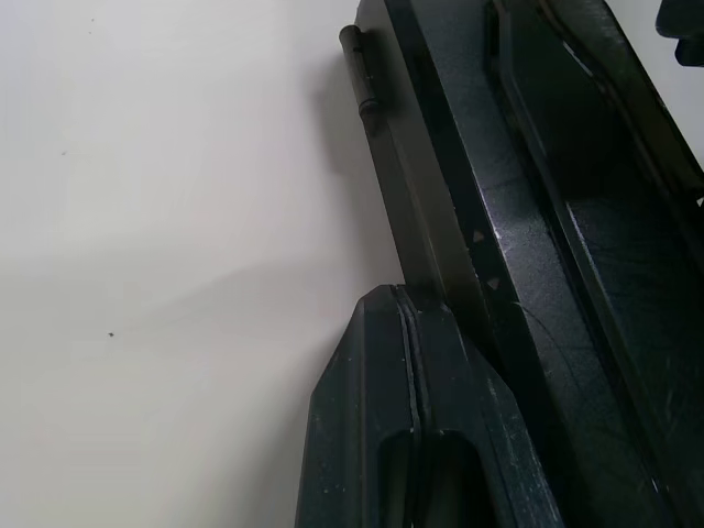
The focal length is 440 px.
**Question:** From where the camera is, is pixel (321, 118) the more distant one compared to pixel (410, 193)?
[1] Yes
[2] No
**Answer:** [1]

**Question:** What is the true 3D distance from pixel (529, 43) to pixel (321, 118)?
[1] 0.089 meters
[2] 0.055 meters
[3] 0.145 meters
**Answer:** [2]

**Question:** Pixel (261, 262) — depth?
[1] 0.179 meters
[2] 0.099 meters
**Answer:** [2]

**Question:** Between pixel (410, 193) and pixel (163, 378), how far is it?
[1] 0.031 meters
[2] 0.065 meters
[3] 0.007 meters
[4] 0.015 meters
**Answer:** [2]

